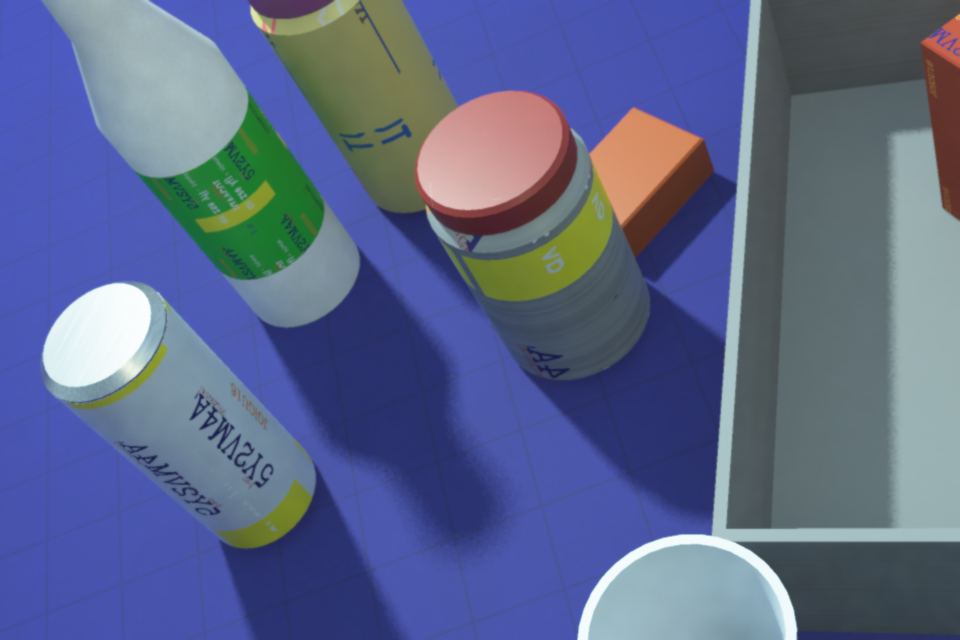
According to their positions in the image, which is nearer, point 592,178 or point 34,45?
point 592,178

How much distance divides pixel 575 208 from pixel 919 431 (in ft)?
0.503

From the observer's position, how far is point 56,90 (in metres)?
0.830

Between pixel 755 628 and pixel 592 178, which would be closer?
pixel 755 628

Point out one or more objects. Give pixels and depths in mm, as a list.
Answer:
- block (649,173): 589 mm

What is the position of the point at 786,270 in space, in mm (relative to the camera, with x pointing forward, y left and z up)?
(560, -129, 21)

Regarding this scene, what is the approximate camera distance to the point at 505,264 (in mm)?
500

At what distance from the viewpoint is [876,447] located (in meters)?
0.501

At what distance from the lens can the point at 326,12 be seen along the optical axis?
0.556 meters

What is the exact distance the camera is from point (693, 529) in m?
0.512

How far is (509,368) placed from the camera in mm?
586

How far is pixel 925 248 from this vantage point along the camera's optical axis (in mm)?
542

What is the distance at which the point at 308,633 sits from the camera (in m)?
0.546

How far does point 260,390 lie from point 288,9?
7.13 inches

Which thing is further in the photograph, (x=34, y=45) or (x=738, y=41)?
(x=34, y=45)

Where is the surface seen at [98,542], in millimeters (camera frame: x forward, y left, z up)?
(613, 175, -102)

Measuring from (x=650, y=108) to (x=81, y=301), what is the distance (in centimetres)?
28.8

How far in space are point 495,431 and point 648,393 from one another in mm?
68
